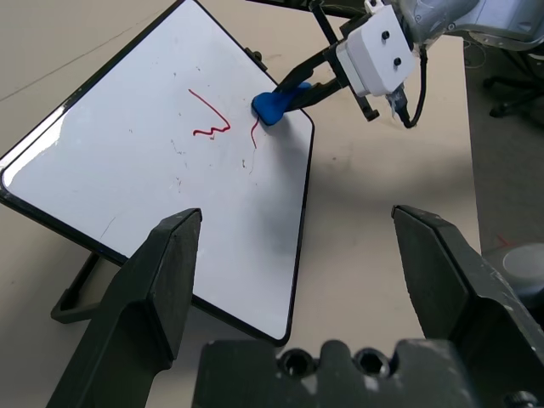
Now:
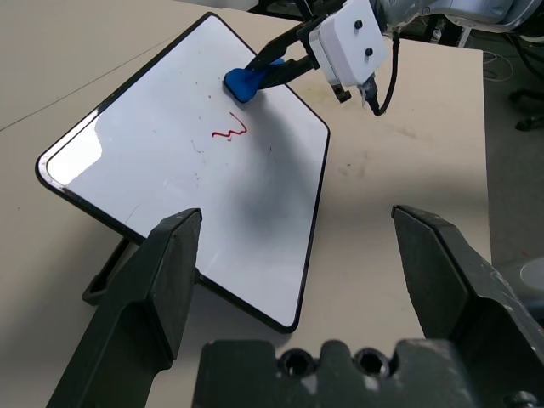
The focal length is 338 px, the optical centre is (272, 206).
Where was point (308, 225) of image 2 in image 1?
[296, 227]
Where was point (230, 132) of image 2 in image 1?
[213, 129]
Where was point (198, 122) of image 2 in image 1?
[177, 119]
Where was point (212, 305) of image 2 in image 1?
[198, 317]
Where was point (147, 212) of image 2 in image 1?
[123, 224]
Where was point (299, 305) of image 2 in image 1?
[290, 313]
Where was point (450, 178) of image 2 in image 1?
[438, 173]
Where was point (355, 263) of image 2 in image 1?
[346, 265]
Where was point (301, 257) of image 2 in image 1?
[290, 261]
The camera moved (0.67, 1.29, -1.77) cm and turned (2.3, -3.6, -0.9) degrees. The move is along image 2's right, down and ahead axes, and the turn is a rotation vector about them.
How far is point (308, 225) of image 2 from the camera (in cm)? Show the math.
Match in image 1: (296, 227)
Lens distortion: small
With the camera's turn undone = (296, 227) rotated by (-2.3, 3.6, 0.9) degrees = (317, 241)
Disparity in y = 241 - 225 = 16 px
Pixels from centre = 241 - 206 = 35 px
Depth = (focal length × move down - pixels from centre × move ahead) / disparity = (338 × 1.29 - 35 × (-1.77)) / 16 = (436.02 - (-61.95)) / 16 = 497.97 / 16 = 31.1 cm
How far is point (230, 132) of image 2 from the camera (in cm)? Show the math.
Match in image 1: (213, 129)
Lens distortion: small
With the camera's turn undone = (213, 129) rotated by (-2.3, 3.6, 0.9) degrees = (236, 143)
Disparity in y = 143 - 132 = 11 px
Pixels from centre = 143 - 206 = -63 px
Depth = (focal length × move down - pixels from centre × move ahead) / disparity = (338 × 1.29 - (-63) × (-1.77)) / 11 = (436.02 - 111.51) / 11 = 324.51 / 11 = 29.5 cm
